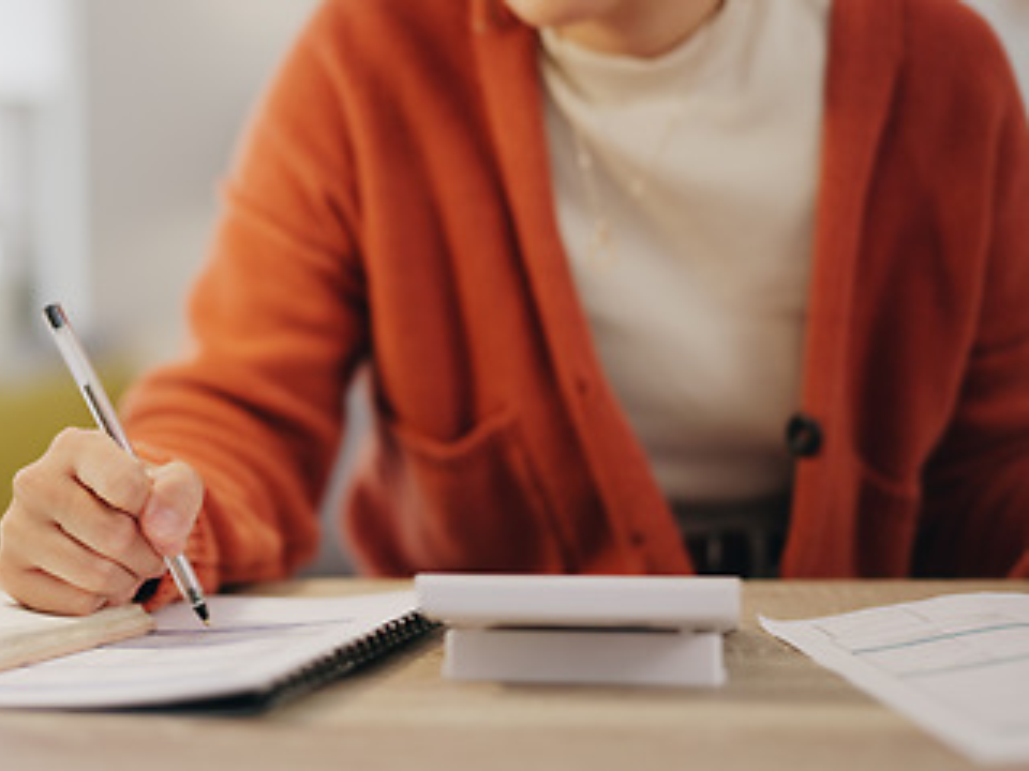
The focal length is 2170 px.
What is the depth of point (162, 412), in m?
1.194
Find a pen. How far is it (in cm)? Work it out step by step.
Pixel: (120, 438)
Endpoints: (49, 306), (207, 621)
Span in pixels = sqrt((207 - 49)^2 + (621 - 306)^2) = 352 px
Real span: about 14.9 cm
Depth = focal length * real span / span in pixels = 2170 * 14.9 / 352 = 91.9 cm
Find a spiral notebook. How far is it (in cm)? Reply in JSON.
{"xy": [210, 656], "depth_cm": 81.3}
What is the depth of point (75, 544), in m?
0.894
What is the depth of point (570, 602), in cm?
76.3
